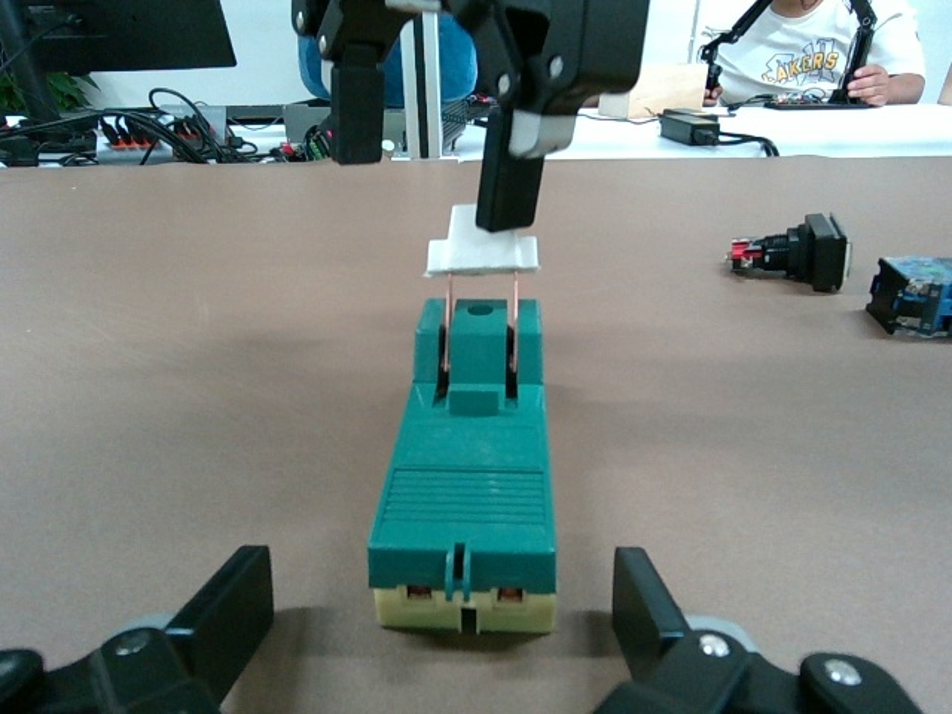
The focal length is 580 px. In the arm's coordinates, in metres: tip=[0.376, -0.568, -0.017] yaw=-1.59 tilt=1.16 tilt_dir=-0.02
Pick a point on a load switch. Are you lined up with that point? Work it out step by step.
Load switch: pixel (464, 493)
Spot straight below the gripper: (444, 581)
Offset right in the image ≈ 0.007 m
Offset up in the image ≈ -0.005 m, after correcting for the viewing angle (in raw pixels, the point is above the landing spot)
Image right, in the arm's axes = (cos(yaw), sin(yaw)) = (cos(-1.59), sin(-1.59)) = (-0.019, -1.000)
Image up, in the arm's axes = (-sin(yaw), cos(yaw)) = (1.000, -0.019)
Move = offset right · image right + offset up · image up = 0.007 · (-0.019, -1.000) + (-0.005) · (1.000, -0.019) = (-0.005, -0.007) m
Target = tip + move = (0.376, -0.568) + (-0.005, -0.007) = (0.371, -0.575) m
Distance to move = √((-0.005)² + (-0.007)²) = 0.009 m
Lined up (within 0.02 m)? 0.009 < 0.02, so yes
